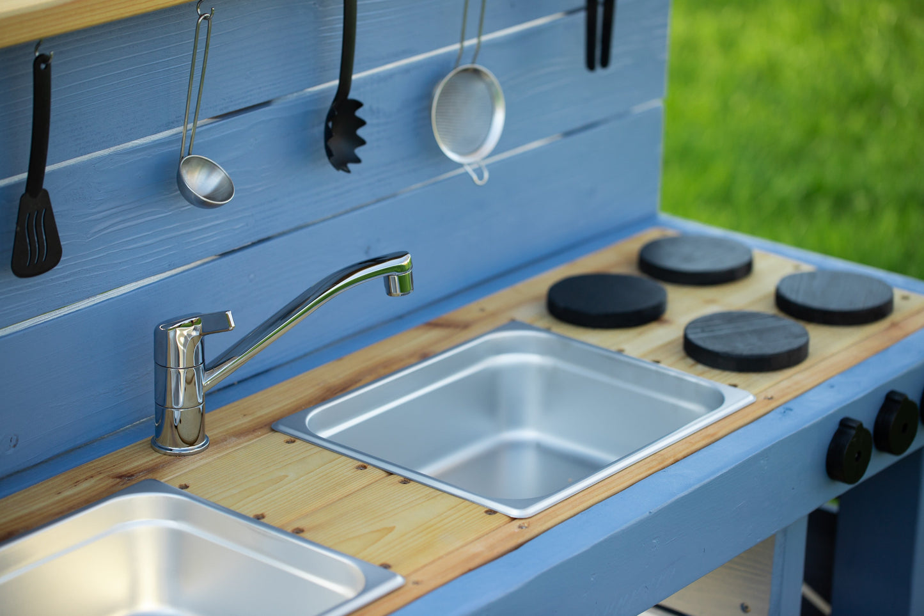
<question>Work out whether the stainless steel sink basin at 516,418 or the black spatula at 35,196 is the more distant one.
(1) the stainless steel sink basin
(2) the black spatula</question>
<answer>(1) the stainless steel sink basin</answer>
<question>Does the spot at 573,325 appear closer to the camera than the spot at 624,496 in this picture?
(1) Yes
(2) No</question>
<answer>(2) No</answer>
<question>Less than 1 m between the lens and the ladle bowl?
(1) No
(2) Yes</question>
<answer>(1) No</answer>
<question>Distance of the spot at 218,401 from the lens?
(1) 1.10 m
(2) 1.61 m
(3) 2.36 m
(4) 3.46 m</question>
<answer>(2) 1.61 m</answer>
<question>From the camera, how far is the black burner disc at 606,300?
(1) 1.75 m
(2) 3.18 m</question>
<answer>(1) 1.75 m</answer>
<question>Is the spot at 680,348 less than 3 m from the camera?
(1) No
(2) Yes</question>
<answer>(2) Yes</answer>
